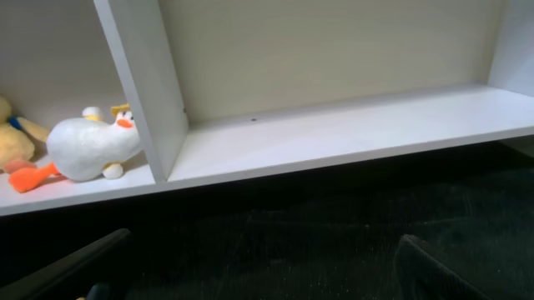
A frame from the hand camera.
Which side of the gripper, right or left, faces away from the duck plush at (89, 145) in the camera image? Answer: right
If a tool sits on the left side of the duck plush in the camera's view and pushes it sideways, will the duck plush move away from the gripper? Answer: no
